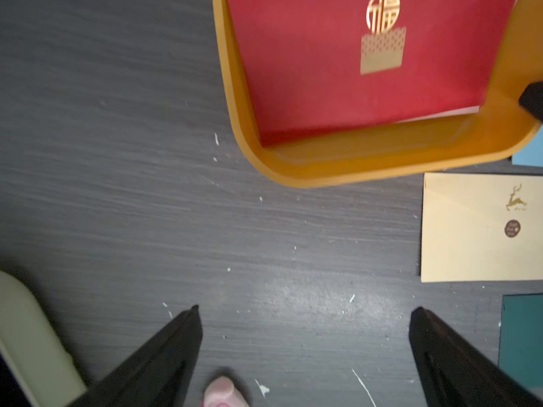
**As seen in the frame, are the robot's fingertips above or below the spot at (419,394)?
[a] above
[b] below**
a

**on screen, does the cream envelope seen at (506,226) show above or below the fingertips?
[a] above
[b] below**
a

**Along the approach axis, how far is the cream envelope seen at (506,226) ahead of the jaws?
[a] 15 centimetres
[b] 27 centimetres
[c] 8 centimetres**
a

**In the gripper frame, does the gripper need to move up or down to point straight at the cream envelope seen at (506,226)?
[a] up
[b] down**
b

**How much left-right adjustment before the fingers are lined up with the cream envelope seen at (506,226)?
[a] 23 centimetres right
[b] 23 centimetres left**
a

